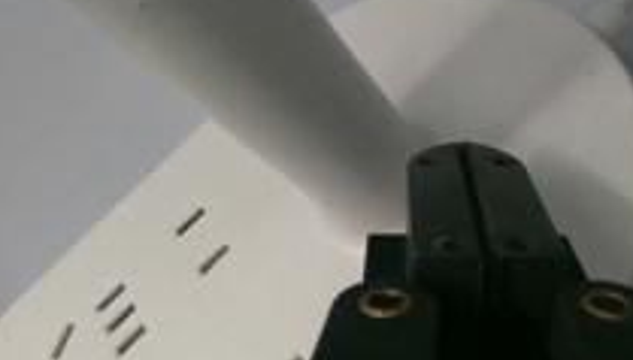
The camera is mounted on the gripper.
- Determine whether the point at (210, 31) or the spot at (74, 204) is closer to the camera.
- The point at (210, 31).
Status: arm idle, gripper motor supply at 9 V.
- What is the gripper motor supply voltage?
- 9 V
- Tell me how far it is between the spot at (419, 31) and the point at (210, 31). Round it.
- 8 cm.
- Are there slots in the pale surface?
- Yes, the pale surface has several short, narrow slots.
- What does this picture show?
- A closed black gripper is in front of a pale surface with short narrow slots and a thick, pale tube-like part.
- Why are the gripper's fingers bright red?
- They aren't red; the gripper's fingers are black.
